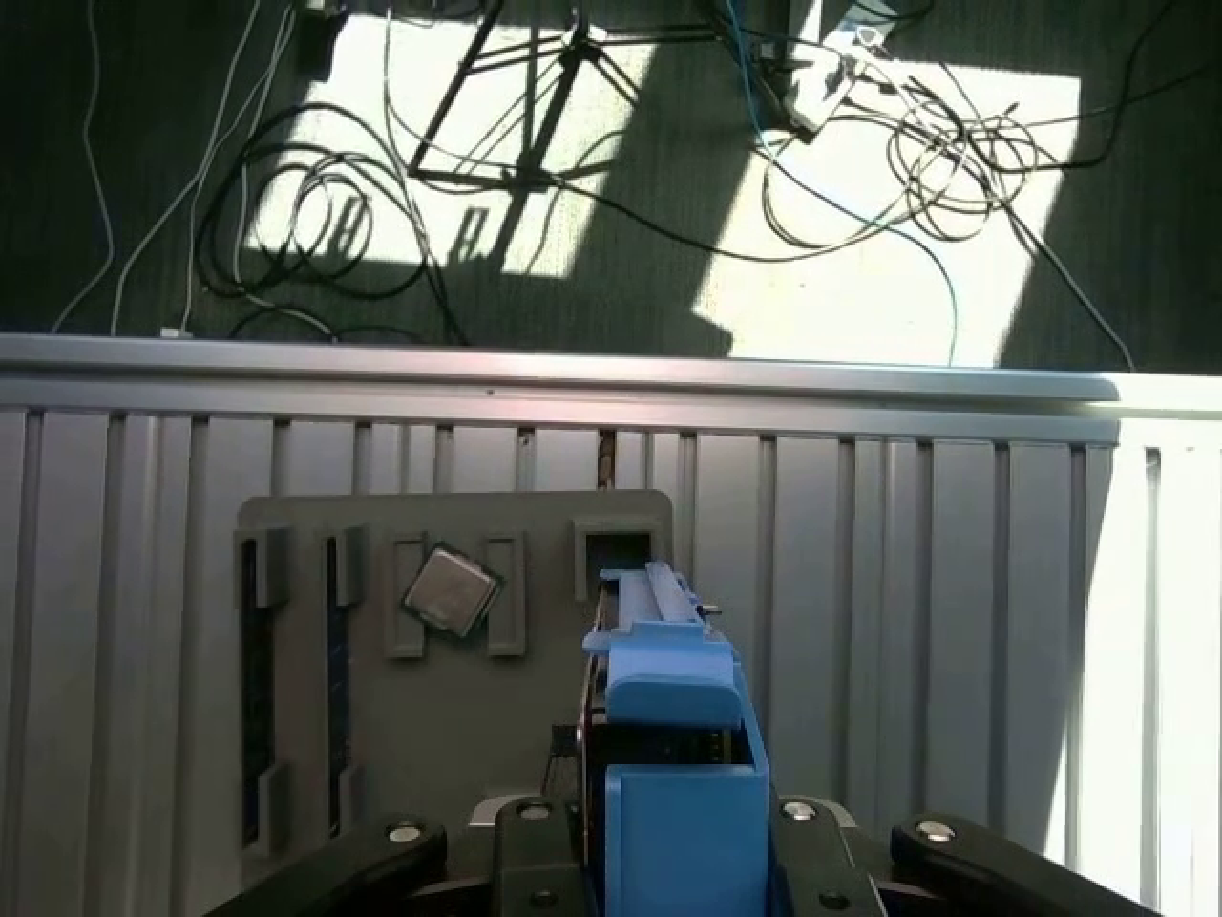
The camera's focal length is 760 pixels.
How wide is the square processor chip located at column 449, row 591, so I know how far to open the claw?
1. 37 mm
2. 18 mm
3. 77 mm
1. 37 mm
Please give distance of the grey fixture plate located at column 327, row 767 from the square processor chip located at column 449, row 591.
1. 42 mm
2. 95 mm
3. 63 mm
2. 95 mm
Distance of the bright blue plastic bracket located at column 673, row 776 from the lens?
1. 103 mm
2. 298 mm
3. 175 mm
1. 103 mm
